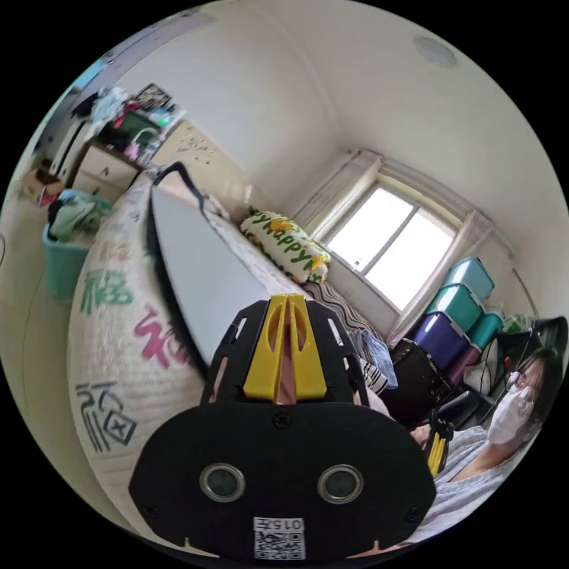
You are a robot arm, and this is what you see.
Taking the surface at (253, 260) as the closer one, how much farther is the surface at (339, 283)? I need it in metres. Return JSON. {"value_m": 1.18}
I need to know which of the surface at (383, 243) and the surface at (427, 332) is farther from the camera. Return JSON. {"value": "surface at (383, 243)"}
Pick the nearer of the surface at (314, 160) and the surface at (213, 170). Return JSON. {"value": "surface at (213, 170)"}
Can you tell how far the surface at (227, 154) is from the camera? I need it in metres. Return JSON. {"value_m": 1.86}
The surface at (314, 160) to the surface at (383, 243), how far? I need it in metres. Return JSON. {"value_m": 2.15}
